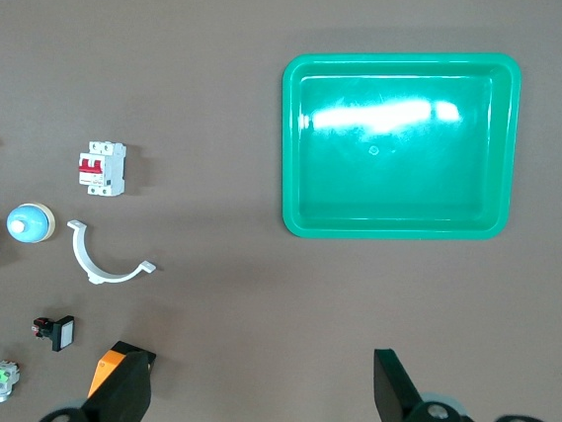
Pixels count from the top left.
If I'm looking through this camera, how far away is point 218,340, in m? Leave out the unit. 0.634
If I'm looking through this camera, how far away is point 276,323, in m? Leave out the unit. 0.624
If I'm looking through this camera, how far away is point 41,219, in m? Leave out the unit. 0.594
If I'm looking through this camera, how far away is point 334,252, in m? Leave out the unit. 0.601
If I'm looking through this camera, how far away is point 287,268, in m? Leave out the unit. 0.609
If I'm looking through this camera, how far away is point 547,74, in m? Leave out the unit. 0.545
